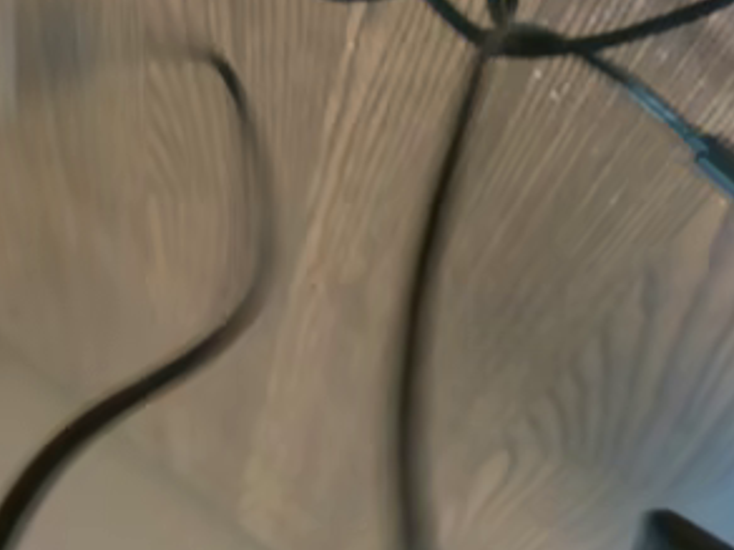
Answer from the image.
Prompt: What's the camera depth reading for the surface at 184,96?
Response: 45.7 centimetres.

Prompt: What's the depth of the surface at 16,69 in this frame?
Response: 54.1 centimetres.

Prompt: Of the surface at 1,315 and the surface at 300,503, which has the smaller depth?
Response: The surface at 300,503.

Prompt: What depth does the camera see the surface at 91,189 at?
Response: 59.2 centimetres.

